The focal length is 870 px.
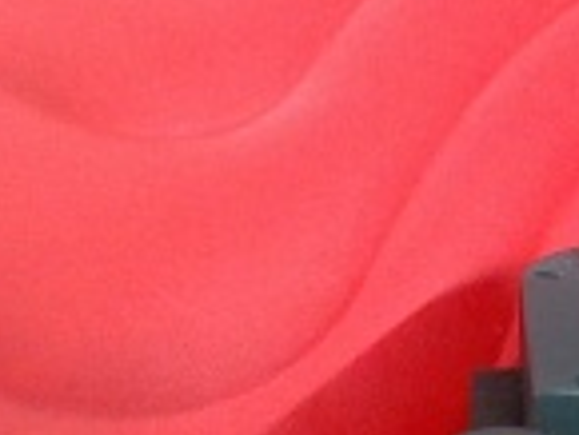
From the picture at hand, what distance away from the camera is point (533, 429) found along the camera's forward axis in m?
0.076

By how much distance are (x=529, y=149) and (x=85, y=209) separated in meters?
0.063

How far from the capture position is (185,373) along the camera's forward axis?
11.6 centimetres

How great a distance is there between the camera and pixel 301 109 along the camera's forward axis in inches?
4.77

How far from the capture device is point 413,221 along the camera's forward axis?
125mm

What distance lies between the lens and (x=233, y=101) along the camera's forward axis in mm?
120

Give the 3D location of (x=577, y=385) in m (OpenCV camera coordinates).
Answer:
(0.026, 0.015, 0.075)

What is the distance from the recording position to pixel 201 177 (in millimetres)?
117

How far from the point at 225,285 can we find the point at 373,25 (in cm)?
4.2

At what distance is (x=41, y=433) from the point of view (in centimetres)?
11.2

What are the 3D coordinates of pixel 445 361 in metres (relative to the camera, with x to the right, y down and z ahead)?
(0.023, 0.021, 0.124)

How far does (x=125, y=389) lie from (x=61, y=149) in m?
0.030

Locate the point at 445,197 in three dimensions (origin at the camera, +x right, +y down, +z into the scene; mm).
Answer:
(23, -3, 127)

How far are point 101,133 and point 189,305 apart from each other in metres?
0.023

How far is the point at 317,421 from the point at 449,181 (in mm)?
39

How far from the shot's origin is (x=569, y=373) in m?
0.077

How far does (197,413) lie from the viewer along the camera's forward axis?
0.382 feet
